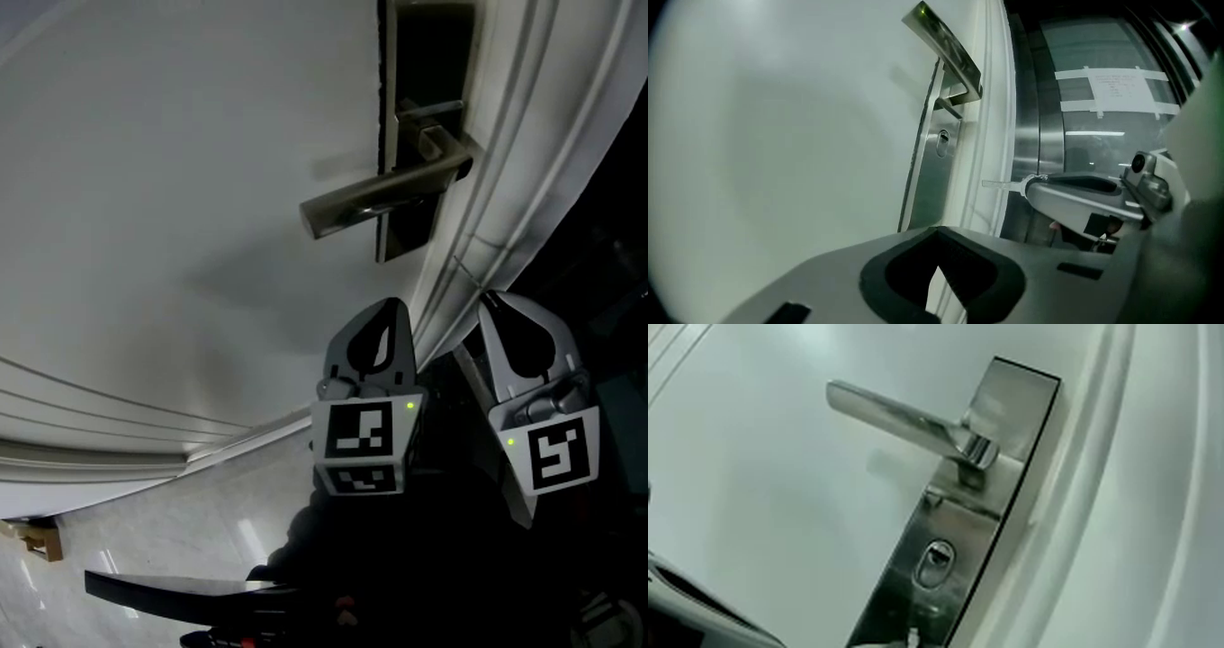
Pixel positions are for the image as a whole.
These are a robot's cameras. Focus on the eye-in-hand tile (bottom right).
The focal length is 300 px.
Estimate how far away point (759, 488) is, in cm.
27.7
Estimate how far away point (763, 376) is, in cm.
32.3
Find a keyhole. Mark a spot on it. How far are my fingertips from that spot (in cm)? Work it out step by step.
Where the fingertips would meet: at (909, 638), depth ≈ 10.7 cm
Keyhole: at (933, 562), depth ≈ 22.6 cm
Ahead = object depth − fingertip depth = 22.6 − 10.7 = 11.9 cm
Right of the fingertips ≈ 1.1 cm
Down from the fingertips ≈ -0.3 cm
Straight-line distance = √(ahead² + right² + down²) = √(11.9² + 1.1² + (-0.3)²) = 12.0 cm
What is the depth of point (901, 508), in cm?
25.4
